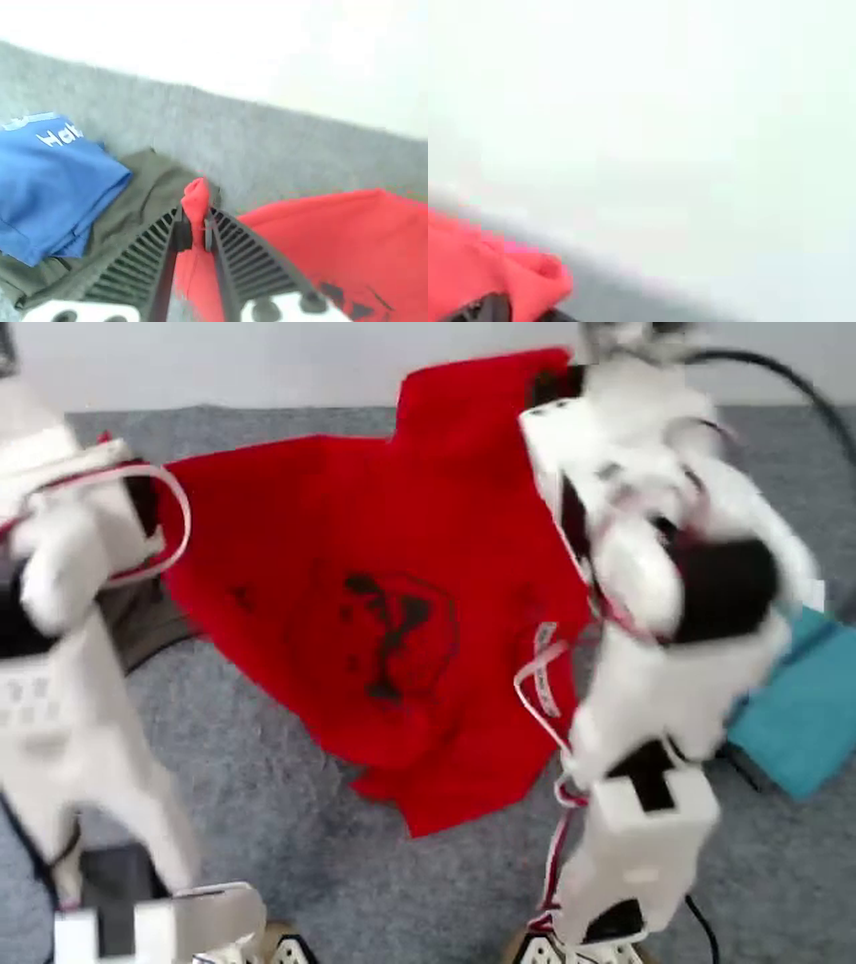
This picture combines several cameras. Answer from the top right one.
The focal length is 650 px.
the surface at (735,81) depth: 427 millimetres
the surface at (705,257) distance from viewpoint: 514 millimetres
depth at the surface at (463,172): 516 millimetres
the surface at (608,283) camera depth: 516 millimetres
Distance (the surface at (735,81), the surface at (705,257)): 152 millimetres
